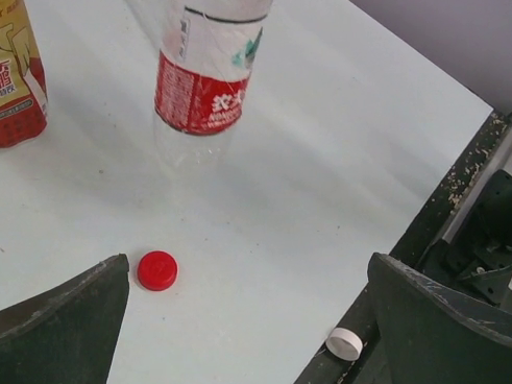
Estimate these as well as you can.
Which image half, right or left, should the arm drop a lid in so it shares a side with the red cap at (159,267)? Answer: left
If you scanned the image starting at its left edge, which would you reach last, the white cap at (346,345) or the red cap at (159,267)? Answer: the white cap
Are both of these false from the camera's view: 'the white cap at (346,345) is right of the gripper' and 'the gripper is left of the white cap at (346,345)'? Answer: no
